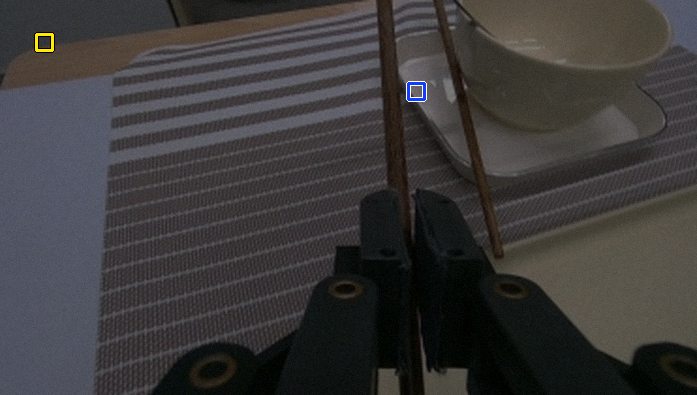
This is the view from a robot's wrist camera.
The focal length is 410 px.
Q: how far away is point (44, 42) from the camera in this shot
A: 116.3 centimeters.
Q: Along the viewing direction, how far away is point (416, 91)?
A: 29.2 centimeters.
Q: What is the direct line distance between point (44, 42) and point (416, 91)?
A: 129.9 centimeters.
